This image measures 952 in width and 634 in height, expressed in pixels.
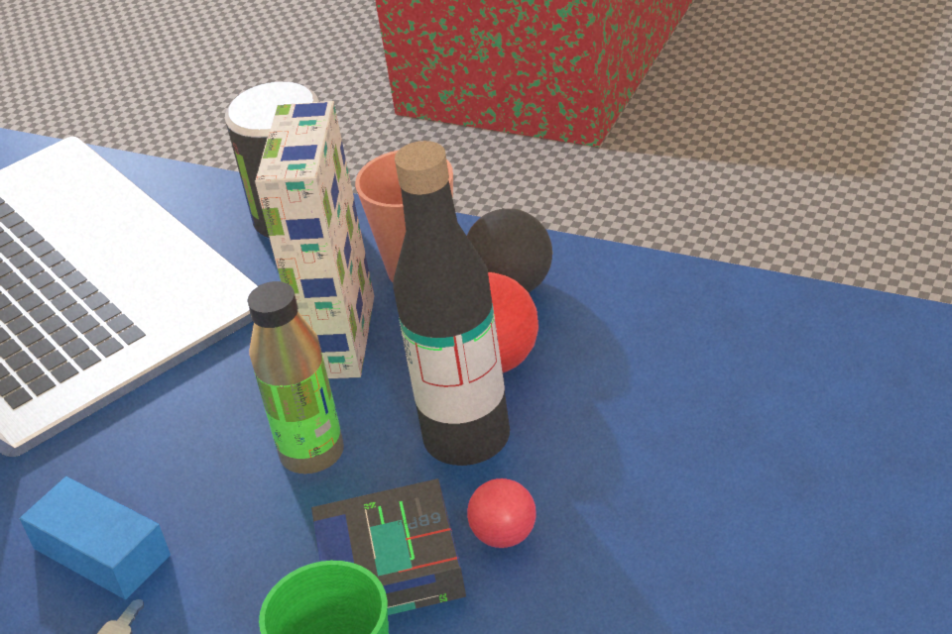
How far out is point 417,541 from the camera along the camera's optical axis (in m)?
0.906

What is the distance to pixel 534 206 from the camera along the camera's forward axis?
2.337m

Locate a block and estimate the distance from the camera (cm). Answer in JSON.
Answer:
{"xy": [95, 537], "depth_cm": 93.5}

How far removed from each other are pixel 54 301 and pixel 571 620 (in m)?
0.509

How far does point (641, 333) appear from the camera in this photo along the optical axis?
42.09 inches

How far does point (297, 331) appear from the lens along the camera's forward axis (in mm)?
935

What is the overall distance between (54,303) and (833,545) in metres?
0.618

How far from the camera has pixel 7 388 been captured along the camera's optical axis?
1082mm

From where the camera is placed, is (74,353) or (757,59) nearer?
(74,353)

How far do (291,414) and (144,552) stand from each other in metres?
0.126

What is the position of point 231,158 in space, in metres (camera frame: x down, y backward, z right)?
(-0.273, -2.539, -0.419)

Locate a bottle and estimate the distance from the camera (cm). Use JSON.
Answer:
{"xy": [446, 318], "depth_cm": 90.5}

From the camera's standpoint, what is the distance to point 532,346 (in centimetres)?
103.6

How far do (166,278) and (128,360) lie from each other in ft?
0.307

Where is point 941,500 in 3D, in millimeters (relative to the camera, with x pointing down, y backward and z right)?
(114, -921, 289)

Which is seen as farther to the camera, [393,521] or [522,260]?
[522,260]

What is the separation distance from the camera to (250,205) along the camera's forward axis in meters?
1.190

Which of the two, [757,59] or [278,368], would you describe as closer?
[278,368]

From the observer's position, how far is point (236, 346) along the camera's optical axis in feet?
3.638
